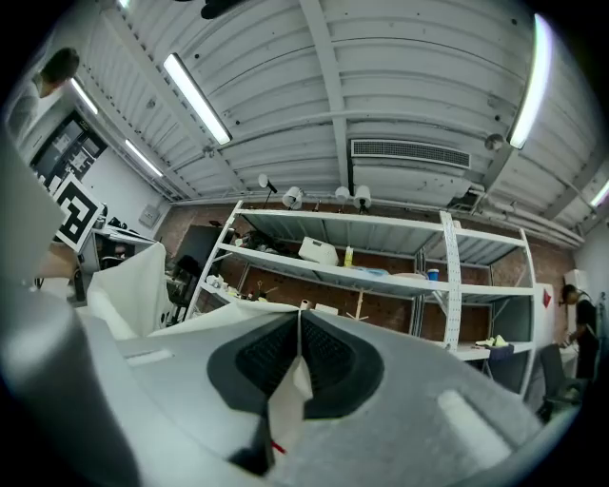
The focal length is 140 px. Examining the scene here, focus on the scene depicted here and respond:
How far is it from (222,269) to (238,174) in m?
1.723

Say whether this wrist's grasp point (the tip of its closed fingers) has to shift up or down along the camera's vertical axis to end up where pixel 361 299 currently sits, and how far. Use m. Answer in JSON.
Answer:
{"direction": "down", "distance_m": 0.329}

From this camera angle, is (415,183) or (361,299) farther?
(415,183)

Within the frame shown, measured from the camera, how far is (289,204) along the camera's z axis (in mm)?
1465

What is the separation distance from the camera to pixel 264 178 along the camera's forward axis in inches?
59.18

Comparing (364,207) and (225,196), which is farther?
(225,196)

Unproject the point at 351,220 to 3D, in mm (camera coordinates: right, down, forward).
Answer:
(373, -152, 1020)

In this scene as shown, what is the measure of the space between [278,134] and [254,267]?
1740mm

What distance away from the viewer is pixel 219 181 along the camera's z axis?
8.950ft

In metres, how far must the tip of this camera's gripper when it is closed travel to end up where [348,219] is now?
1.011

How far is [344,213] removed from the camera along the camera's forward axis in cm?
184.8

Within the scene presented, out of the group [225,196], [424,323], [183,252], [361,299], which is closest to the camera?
[361,299]

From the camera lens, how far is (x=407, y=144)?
100.8 cm

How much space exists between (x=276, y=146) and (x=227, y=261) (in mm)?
1788

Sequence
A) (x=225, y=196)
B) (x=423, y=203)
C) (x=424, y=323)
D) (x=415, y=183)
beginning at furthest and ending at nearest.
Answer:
(x=225, y=196)
(x=423, y=203)
(x=415, y=183)
(x=424, y=323)

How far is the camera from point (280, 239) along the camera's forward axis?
1.881m

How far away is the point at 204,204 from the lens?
3058 mm

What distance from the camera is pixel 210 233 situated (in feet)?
5.777

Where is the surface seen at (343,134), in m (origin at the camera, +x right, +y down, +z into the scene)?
(0.408, -1.032, 1.180)

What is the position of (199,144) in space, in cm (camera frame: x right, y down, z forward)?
(-153.6, -146.4, 165.8)

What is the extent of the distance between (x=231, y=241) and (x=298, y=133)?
5.024 feet

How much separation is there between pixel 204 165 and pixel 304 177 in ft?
6.846

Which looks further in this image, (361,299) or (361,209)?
(361,209)

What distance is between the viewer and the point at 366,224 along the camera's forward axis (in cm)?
106.5

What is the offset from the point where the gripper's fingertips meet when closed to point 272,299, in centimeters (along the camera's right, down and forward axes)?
(-32.2, 62.5, 147.5)

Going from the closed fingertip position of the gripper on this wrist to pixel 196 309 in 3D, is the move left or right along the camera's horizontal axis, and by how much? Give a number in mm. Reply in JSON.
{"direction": "left", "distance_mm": 1001}

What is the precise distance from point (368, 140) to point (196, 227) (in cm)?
254.5
